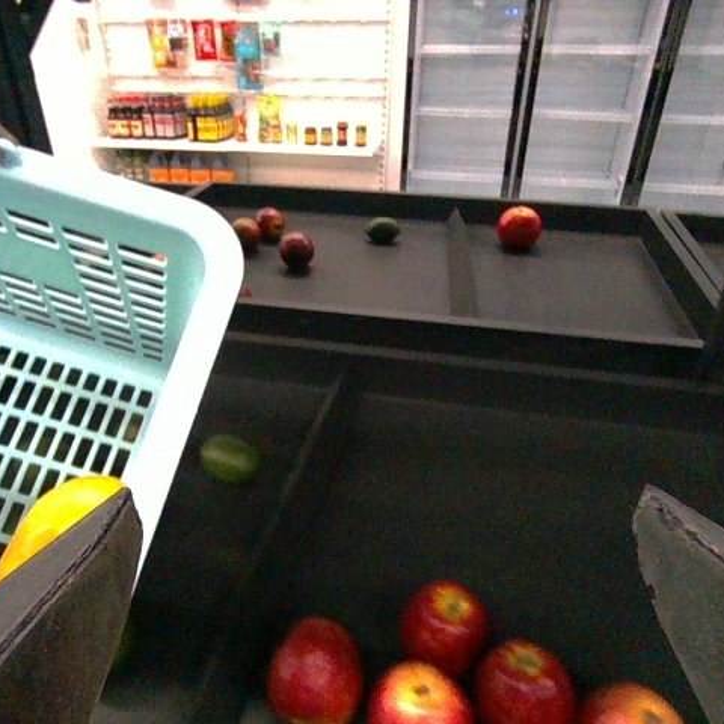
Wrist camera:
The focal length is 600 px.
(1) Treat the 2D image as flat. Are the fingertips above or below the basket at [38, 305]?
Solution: below
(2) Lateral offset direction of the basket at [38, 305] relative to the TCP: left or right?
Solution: left
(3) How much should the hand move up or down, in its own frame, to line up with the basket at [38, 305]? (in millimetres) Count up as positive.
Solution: -103
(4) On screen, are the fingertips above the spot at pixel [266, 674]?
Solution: yes
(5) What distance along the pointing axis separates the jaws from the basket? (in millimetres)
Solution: 312
